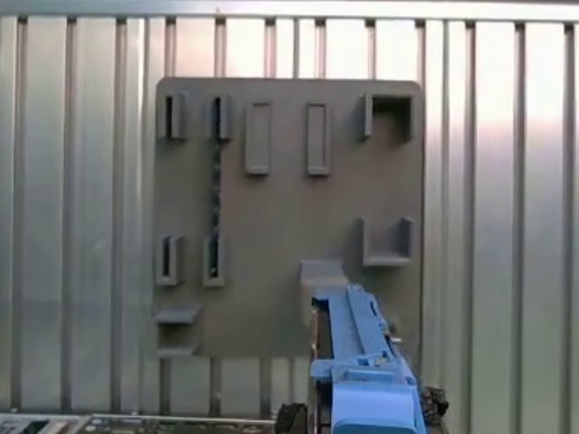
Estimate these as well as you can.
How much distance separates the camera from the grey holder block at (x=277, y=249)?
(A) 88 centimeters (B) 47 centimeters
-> B
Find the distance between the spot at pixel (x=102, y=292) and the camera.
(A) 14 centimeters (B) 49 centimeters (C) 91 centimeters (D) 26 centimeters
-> B
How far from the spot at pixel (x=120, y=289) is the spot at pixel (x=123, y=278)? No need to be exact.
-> 1 centimeter.
